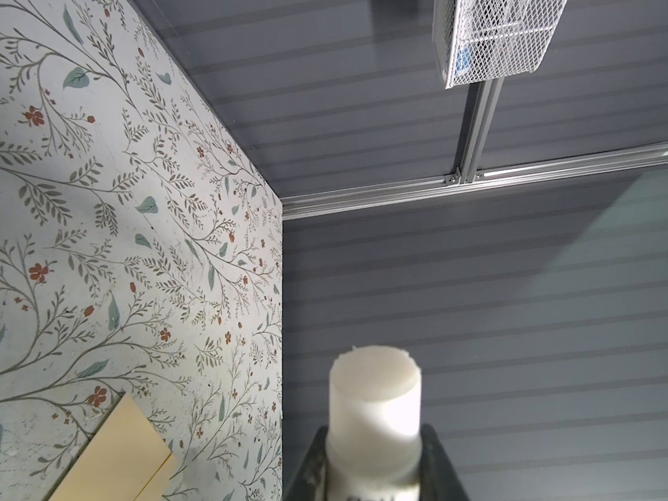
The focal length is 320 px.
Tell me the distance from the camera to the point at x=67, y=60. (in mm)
317 millimetres

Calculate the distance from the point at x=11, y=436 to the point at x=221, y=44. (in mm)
459 millimetres

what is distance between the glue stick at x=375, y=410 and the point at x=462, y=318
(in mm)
660 millimetres

